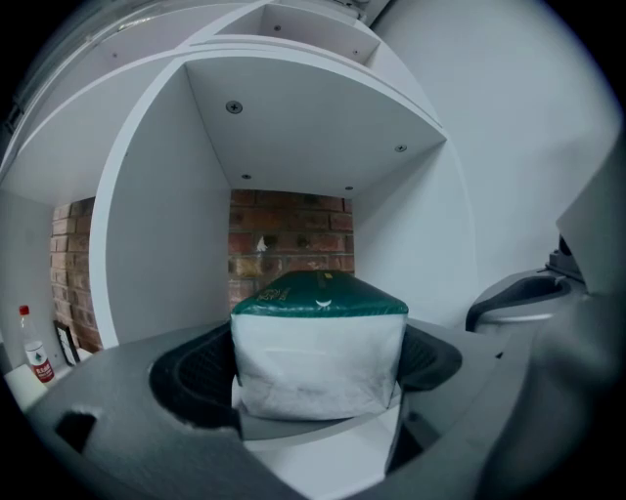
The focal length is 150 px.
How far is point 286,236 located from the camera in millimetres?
361

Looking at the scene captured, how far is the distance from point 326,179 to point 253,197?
7.73 inches

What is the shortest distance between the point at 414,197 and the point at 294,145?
0.552 ft

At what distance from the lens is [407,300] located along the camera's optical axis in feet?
0.619

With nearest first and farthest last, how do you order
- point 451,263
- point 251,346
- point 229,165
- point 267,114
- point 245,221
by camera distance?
point 251,346 < point 267,114 < point 451,263 < point 229,165 < point 245,221

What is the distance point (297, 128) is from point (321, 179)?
11.3 cm

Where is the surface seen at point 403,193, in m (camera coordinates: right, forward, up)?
(0.131, 0.189, 0.081)

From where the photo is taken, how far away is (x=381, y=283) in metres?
0.241

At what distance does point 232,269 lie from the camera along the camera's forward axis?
31.6 cm

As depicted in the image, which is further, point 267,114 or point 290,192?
point 290,192

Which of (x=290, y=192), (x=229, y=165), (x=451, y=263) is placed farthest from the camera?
(x=290, y=192)

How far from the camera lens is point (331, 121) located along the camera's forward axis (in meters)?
0.117

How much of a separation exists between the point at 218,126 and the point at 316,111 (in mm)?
96

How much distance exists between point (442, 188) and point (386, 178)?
9.9 cm

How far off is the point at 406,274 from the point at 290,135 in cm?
23.3

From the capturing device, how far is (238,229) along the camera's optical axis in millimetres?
323

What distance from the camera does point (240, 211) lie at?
1.068 ft

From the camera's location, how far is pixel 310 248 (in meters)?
0.381

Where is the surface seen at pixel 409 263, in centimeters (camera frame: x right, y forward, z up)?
(13.5, 18.7, -2.0)

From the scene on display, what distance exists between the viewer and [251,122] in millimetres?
110

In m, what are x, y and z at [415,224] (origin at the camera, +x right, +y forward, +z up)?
(0.137, 0.176, 0.034)

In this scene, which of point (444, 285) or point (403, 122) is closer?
point (403, 122)

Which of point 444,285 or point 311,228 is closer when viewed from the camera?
point 444,285
